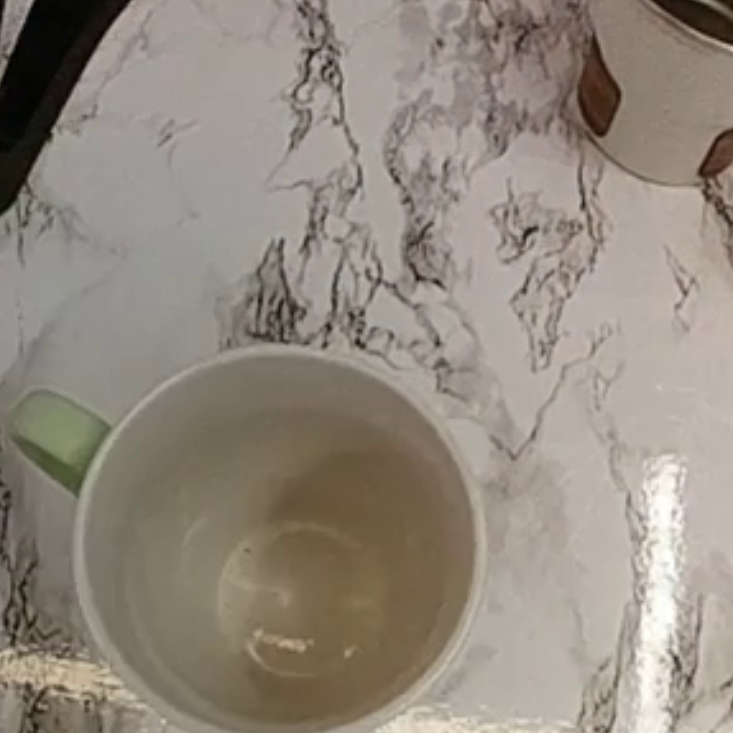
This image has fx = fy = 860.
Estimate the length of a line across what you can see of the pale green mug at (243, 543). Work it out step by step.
Actual size: about 7.9 cm
Edge pixels: (82, 607), (460, 458)
Size in the image = sqrt((460 - 82)^2 + (607 - 458)^2) = 406 px
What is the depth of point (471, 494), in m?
0.161
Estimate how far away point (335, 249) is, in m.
0.296
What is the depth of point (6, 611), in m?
0.270
